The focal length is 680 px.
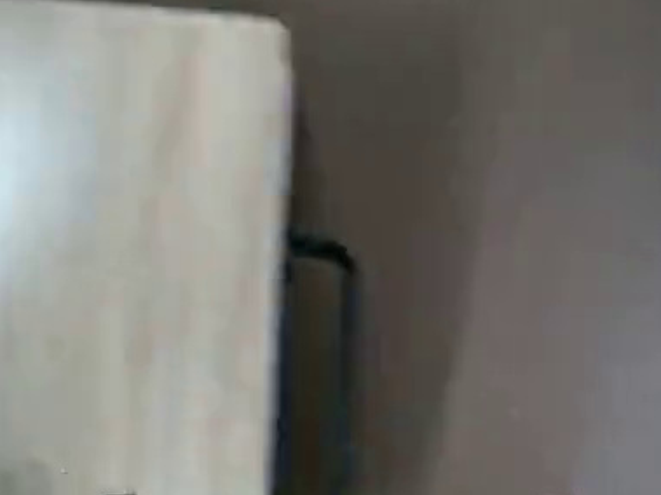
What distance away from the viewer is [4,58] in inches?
9.46

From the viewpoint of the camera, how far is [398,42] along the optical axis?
0.424 meters

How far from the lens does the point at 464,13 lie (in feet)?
1.380

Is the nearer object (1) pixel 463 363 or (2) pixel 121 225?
(2) pixel 121 225

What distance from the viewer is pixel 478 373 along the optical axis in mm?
470

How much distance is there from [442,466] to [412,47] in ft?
0.950

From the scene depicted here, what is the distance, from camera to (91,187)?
0.821 ft

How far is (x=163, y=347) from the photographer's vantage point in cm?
26.0

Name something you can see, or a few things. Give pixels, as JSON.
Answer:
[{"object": "handle", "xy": [321, 401]}]

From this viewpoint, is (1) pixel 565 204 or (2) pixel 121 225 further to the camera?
(1) pixel 565 204

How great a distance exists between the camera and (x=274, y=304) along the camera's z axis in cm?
26.0

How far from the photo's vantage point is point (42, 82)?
0.797 feet

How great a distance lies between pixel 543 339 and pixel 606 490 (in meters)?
0.132

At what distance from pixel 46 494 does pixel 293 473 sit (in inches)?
9.23

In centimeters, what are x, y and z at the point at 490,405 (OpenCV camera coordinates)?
(11.5, 11.3, 47.3)

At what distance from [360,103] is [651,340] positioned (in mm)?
263

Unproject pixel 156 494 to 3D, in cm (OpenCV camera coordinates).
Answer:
(-6.9, 9.8, 26.9)
